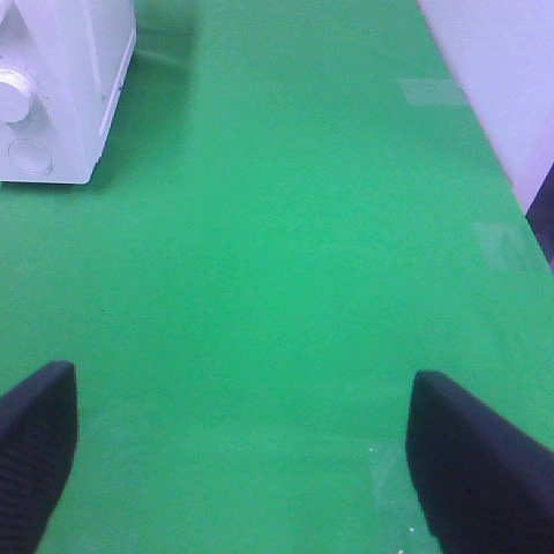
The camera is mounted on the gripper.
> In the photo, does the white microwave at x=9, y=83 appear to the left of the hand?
yes
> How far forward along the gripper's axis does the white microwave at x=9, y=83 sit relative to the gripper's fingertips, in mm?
343mm
